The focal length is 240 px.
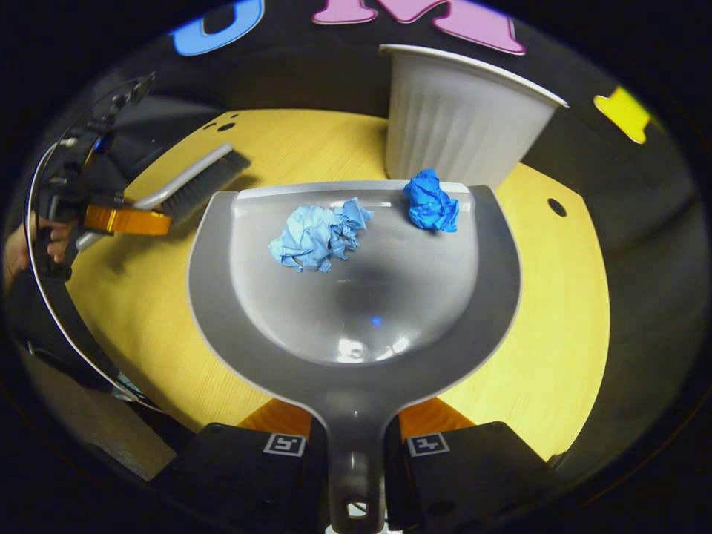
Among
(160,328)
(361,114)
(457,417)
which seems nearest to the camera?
(457,417)

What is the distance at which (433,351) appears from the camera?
0.414 ft

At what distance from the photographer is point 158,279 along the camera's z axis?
19.2 centimetres

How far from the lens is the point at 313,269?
15.4cm

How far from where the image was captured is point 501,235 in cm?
13.5

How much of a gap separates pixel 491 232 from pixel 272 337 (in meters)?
0.17

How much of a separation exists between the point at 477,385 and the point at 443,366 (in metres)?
0.08

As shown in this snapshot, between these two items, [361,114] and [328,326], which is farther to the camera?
[361,114]

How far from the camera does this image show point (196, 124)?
1.328ft

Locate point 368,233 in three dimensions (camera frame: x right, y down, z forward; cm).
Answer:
(0.8, -2.6, 16.0)

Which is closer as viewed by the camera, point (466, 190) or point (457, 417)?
point (457, 417)

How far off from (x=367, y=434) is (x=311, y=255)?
0.12 meters

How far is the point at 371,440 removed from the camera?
0.07 meters

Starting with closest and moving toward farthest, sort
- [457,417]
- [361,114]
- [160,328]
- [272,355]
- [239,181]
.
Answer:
[457,417] → [272,355] → [160,328] → [239,181] → [361,114]

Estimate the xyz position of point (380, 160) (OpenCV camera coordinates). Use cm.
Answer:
(3.0, -15.1, 26.8)

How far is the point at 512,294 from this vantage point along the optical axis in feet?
0.36

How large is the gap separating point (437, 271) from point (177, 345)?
232 mm

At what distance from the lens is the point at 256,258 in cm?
15.7

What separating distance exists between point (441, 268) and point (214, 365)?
0.20m

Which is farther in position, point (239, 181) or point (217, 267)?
point (239, 181)

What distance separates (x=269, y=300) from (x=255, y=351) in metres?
0.04

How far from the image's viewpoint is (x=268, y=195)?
0.16m

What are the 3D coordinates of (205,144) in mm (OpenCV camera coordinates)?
(-269, -252, 309)
